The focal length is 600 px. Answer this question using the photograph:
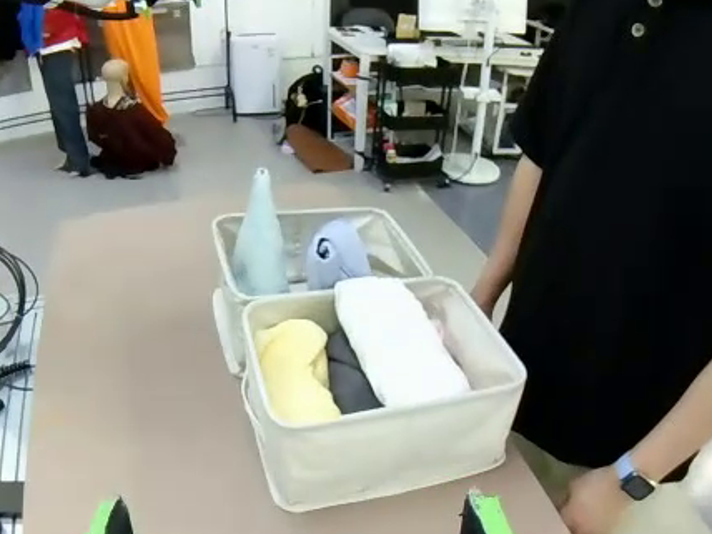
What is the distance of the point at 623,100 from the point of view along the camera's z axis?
0.594 meters

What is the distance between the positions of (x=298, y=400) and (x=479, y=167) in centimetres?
312.9

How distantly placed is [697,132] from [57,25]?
3.634 meters

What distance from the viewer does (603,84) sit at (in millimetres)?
621

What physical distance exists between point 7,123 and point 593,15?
450.5cm

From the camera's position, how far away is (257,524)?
0.600 m

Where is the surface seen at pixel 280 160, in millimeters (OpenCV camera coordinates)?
(-462, -667, 3697)

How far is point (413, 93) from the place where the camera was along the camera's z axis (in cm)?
328.2

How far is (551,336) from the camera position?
2.497 feet

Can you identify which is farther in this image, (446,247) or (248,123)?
(248,123)

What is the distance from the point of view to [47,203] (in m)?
3.163

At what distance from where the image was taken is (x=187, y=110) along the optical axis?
443.0cm

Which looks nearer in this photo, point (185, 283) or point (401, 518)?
point (401, 518)

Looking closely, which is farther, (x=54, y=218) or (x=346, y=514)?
(x=54, y=218)

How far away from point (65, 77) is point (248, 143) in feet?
4.193

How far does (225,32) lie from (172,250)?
3.663 meters

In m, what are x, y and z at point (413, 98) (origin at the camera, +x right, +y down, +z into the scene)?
(0.328, -0.942, 3.285)

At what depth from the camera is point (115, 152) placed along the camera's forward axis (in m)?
3.417

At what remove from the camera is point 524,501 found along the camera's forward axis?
2.111 ft

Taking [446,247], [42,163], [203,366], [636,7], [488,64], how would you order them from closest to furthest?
1. [636,7]
2. [203,366]
3. [446,247]
4. [488,64]
5. [42,163]

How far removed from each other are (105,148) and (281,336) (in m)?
3.150

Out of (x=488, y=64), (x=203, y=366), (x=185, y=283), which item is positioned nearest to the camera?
(x=203, y=366)

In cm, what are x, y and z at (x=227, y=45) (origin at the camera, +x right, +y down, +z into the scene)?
(-92.3, -166.2, 421.5)
